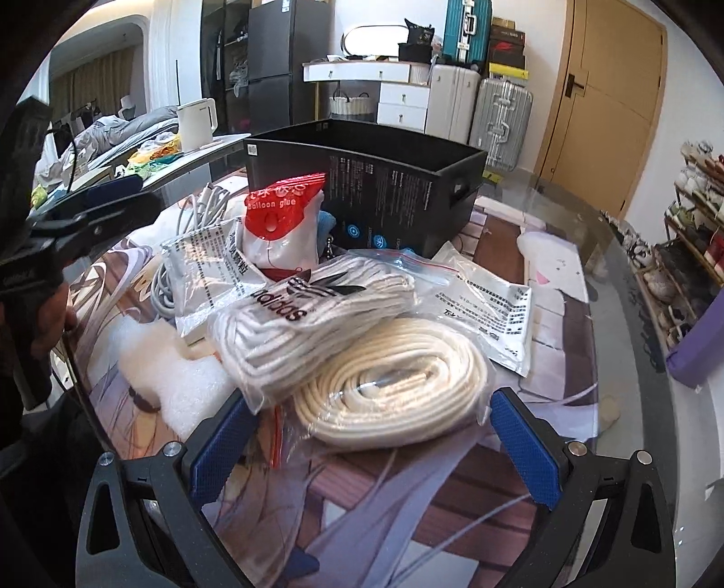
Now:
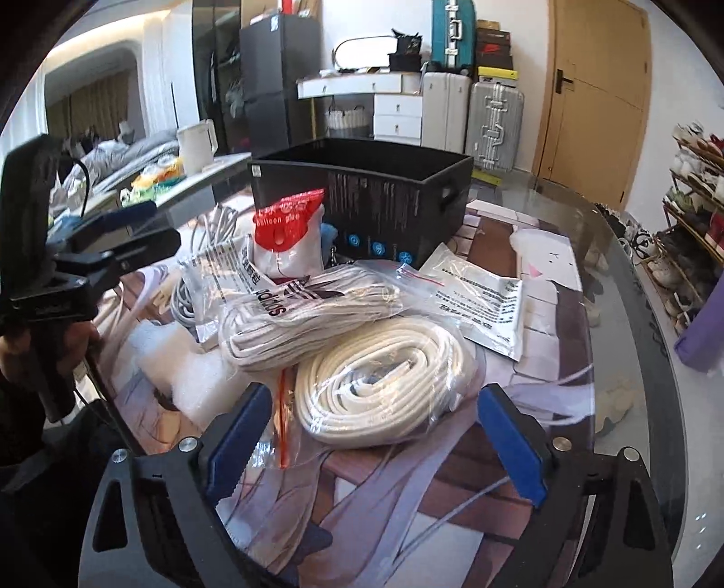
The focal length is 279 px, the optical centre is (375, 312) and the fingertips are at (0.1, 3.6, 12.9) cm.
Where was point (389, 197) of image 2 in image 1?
[396, 187]
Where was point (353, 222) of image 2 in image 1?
[354, 212]
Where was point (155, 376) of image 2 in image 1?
[133, 373]
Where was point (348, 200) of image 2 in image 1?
[350, 187]
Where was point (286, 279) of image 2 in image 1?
[276, 270]
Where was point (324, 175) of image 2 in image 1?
[326, 158]
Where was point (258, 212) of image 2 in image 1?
[251, 194]
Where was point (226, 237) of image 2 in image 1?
[214, 220]
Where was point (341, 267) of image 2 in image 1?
[341, 259]
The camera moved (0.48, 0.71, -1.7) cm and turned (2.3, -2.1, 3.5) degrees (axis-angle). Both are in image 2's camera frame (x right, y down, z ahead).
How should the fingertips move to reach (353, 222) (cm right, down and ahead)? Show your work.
Same point in image 1: (354, 212)
Lens distortion: small
Corrected for the turn = (354, 212) rotated by (-2.3, 2.1, -3.5) degrees = (359, 226)
Disparity in x = 359 - 353 = 6 px, too small to triangulate
Estimated depth ≈ 19.3 cm
Right of the camera ≈ -1.6 cm
Down from the camera ≈ -6.5 cm
Offset = (right, down, depth) - fingertips = (-1.6, -6.5, 19.3) - (0.1, 3.6, 12.9) = (-1.7, -10.1, 6.4) cm
Is that point where the fingertips would close? no
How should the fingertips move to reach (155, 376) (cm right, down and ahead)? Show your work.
Same point in image 1: (133, 373)
Lens distortion: too large to triangulate
Estimated depth ≈ 11.5 cm
Right of the camera ≈ -12.2 cm
Down from the camera ≈ 3.5 cm
Offset = (right, down, depth) - fingertips = (-12.2, 3.5, 11.5) - (0.1, 3.6, 12.9) = (-12.3, -0.1, -1.4) cm
Is that point where the fingertips would close? no
